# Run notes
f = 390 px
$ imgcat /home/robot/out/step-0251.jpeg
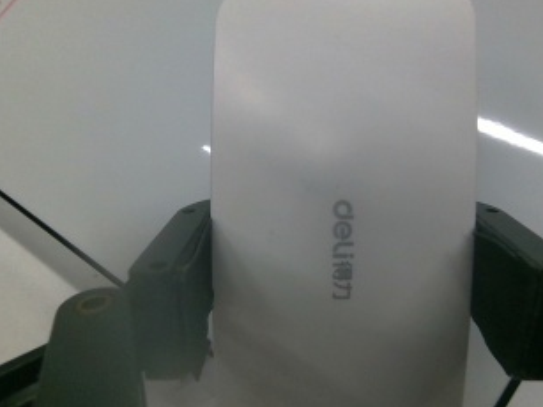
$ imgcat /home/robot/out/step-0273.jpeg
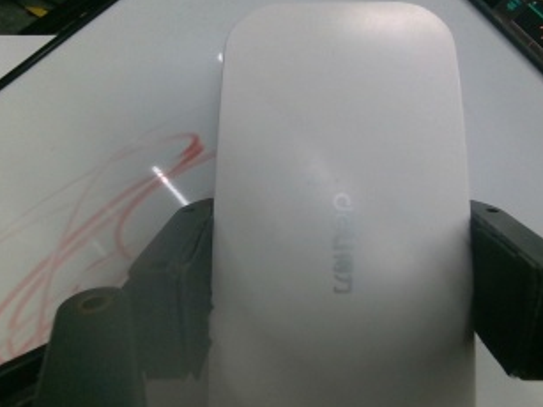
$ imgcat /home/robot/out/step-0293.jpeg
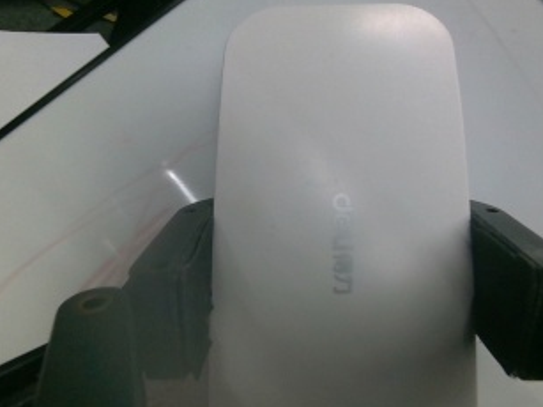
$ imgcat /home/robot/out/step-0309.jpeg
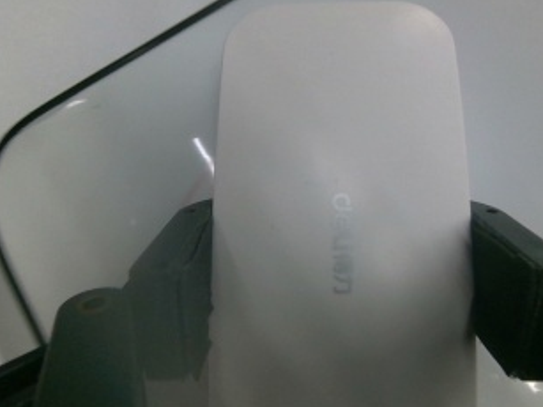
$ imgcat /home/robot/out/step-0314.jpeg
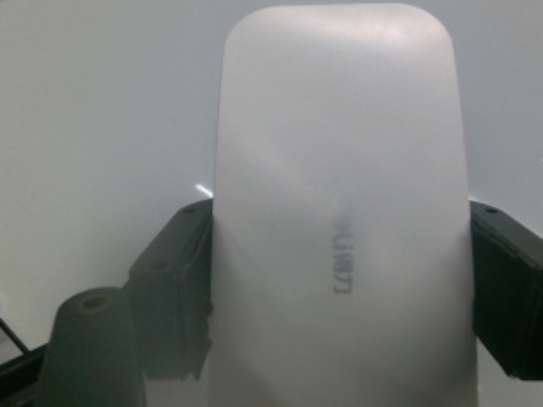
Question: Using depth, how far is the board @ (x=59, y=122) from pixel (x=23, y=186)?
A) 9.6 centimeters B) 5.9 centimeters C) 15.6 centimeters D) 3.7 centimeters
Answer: D

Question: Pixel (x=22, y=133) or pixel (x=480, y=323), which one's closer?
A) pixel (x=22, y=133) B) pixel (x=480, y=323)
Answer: B

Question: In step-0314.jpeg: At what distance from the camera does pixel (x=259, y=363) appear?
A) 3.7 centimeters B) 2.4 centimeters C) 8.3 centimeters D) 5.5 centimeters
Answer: C

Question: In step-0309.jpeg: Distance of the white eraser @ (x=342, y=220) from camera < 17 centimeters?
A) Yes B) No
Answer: A

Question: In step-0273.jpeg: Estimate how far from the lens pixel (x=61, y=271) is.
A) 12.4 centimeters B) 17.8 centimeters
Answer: A

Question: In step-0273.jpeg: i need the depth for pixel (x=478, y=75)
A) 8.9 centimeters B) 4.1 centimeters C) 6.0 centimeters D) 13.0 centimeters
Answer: D

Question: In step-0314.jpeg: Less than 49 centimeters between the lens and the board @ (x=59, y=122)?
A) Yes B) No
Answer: A

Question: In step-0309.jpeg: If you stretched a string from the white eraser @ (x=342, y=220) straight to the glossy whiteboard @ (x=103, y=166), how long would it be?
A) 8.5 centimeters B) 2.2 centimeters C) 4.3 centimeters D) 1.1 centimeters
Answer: A

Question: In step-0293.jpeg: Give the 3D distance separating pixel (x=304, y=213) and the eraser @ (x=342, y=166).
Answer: 1.4 centimeters

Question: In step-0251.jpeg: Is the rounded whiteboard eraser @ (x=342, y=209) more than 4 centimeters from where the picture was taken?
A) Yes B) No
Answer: A

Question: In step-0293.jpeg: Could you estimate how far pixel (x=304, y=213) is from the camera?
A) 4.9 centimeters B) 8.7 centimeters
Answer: B

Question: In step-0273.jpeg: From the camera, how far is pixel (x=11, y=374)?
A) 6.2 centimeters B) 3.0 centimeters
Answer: A

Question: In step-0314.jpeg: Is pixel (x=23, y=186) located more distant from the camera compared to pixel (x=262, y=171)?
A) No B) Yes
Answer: B

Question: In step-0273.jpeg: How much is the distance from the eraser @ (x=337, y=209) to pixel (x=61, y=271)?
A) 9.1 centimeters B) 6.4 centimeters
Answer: A

